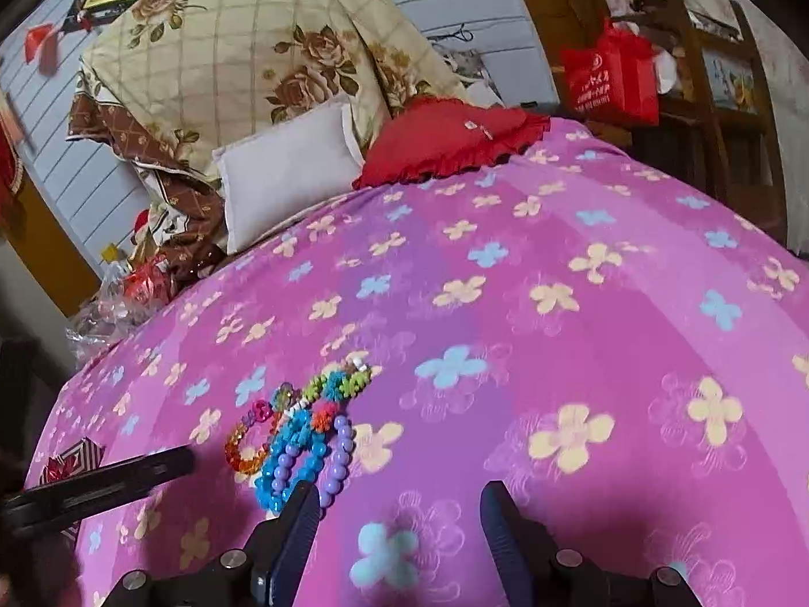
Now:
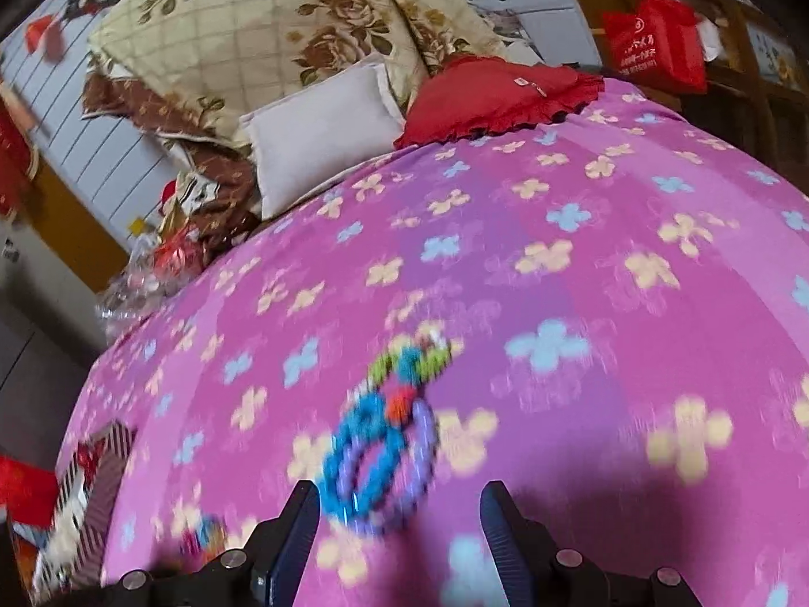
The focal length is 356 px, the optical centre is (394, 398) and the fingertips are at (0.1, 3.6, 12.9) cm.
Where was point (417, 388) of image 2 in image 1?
[339, 404]
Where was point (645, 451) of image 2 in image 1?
[528, 449]
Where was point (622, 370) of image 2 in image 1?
[513, 383]
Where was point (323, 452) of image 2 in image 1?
[263, 460]
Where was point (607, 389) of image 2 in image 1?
[498, 400]
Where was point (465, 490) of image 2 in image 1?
[376, 486]
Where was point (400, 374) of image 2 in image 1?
[326, 393]
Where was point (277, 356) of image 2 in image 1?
[231, 381]
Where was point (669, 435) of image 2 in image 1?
[551, 435]
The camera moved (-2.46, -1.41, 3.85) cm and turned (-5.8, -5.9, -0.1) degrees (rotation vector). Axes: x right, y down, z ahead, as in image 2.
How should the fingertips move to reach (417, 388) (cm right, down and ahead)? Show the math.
In image 1: (339, 404)
Lens distortion: small
Without the rotation = (339, 404) rotated by (5.8, 5.9, 0.1) degrees = (376, 368)
Parallax in x = 376 - 417 = -41 px
Pixels from centre = 376 - 394 = -18 px
Depth = (focal length * move right - pixels from centre * move ahead) / parallax = (356 * (-2.46) - (-18) * 3.85) / (-41) = (-875.76 - (-69.3)) / (-41) = -806.46 / (-41) = 19.7 cm
Right of the camera = (x - centre x) * depth / focal length = (417 - 394) * 19.7 / 356 = 1.3 cm
Down from the camera = (y - centre y) * depth / focal length = (388 - 398) * 19.7 / 356 = -0.6 cm
Offset = (right, down, depth) - fingertips = (1.3, -0.6, 19.7) - (0.1, 3.6, 12.9) = (1.2, -4.2, 6.8) cm
Between the fingers? no
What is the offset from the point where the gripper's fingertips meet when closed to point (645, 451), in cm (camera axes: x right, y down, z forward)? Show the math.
In image 1: (528, 449)
Lens distortion: too large to triangulate
Estimated depth ~ 12.7 cm
Right of the camera ~ 11.1 cm
Down from the camera ~ 2.3 cm
Offset = (right, down, depth) - fingertips = (11.1, 2.3, 12.7) - (0.1, 3.6, 12.9) = (11.0, -1.3, -0.2) cm
Between the fingers? no
